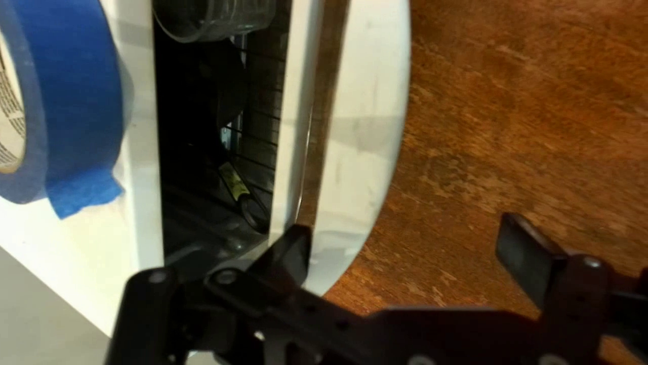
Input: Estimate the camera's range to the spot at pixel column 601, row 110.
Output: 8.9 inches.
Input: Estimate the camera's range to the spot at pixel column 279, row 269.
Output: 4.4 inches.
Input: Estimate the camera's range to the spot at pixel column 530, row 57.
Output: 9.3 inches.
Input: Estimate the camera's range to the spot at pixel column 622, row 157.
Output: 9.0 inches.
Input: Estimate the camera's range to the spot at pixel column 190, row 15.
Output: 8.3 inches.
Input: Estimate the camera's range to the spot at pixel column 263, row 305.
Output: 4.0 inches.
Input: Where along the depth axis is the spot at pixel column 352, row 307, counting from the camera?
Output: 3.4 inches.
